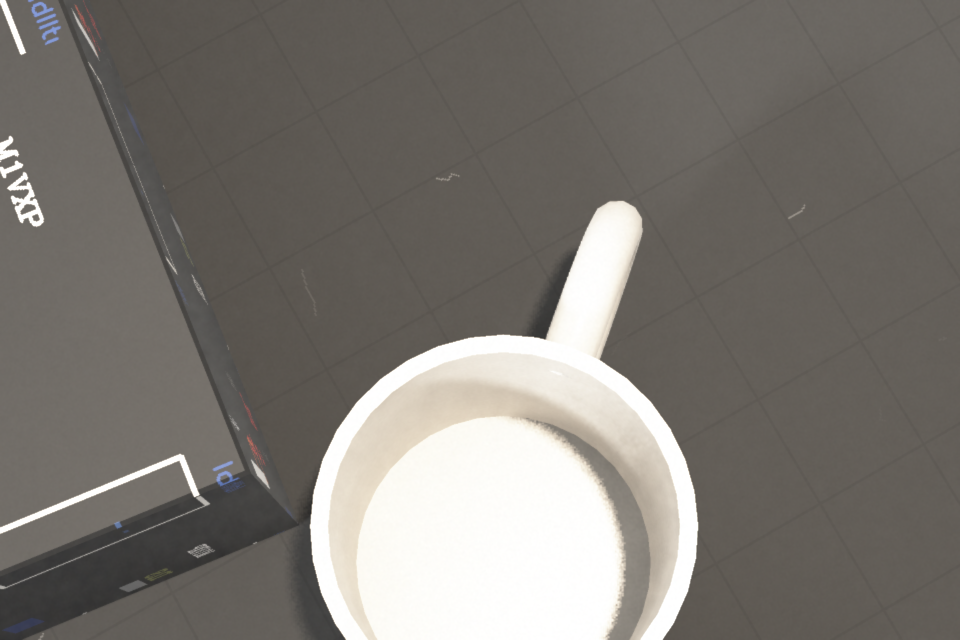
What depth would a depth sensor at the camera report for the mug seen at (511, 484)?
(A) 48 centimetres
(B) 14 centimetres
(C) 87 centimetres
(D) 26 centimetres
(A)
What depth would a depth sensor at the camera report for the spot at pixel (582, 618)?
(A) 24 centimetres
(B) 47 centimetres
(B)
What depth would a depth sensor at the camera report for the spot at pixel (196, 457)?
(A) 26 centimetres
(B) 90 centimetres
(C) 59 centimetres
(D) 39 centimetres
(D)
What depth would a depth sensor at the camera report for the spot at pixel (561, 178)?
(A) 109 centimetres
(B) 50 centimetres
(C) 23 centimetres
(B)
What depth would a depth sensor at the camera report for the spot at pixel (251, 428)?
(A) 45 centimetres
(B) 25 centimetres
(A)
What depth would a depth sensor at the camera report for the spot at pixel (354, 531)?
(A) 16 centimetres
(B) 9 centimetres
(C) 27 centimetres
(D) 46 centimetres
(D)
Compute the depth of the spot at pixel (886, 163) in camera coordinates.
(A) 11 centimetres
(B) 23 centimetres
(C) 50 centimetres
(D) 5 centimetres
(C)
